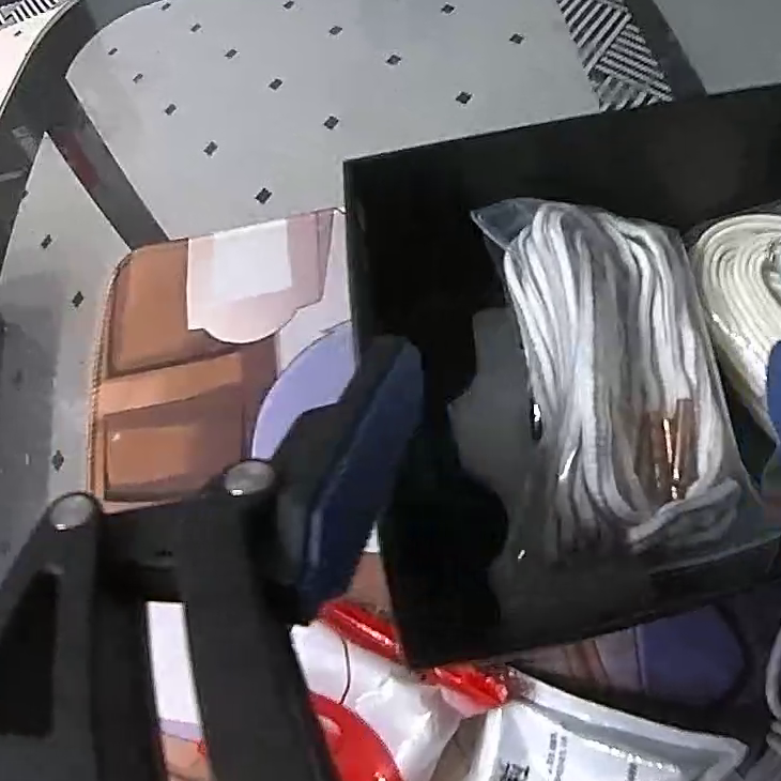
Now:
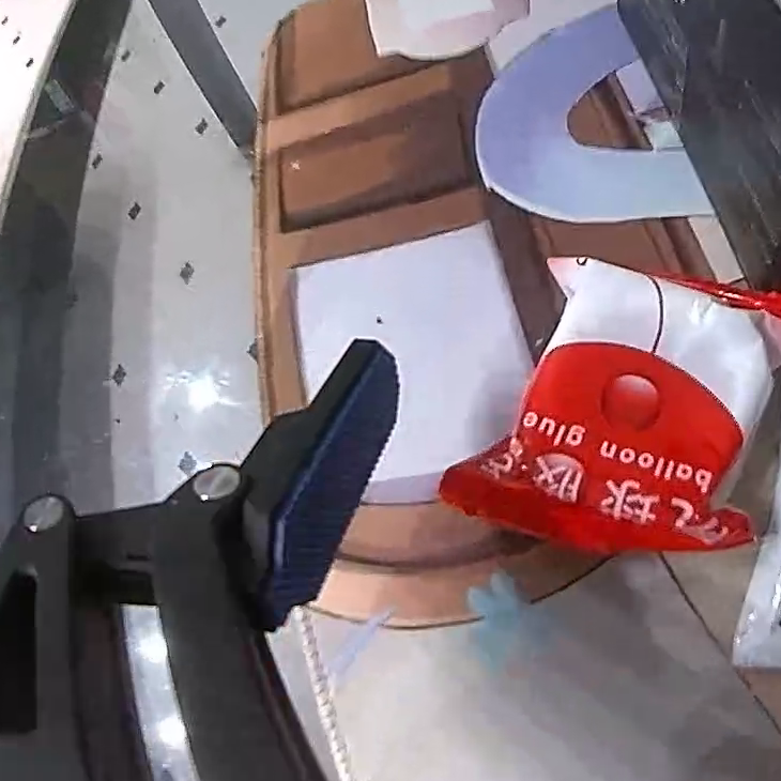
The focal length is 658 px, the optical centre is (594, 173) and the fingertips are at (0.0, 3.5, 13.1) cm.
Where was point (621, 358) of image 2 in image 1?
[317, 702]
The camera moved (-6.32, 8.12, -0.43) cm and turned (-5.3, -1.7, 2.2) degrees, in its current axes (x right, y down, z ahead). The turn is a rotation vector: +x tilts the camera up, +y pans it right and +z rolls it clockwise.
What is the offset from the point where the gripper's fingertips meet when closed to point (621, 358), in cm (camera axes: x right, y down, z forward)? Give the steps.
Same point in image 1: (317, 702)
Lens distortion: too large to triangulate
Depth by eye ≈ 12.5 cm
Right of the camera = (x − centre x) × depth / focal length = (621 − 594) × 12.5 / 658 = 0.5 cm
Down from the camera = (y − centre y) × depth / focal length = (358 − 173) × 12.5 / 658 = 3.5 cm
From the fingertips = (right, down, depth) − fingertips = (0.5, 3.5, 12.5) − (0.0, 3.5, 13.1) = (0.5, 0.0, -0.6) cm
Between the fingers? yes
